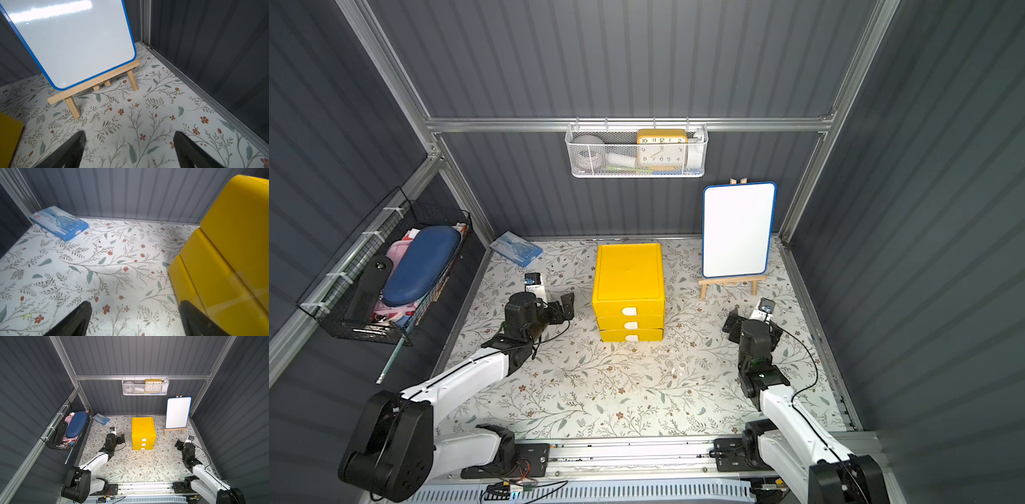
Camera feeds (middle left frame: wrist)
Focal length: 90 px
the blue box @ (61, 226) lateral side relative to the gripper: left
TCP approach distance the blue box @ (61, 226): 26.9 cm
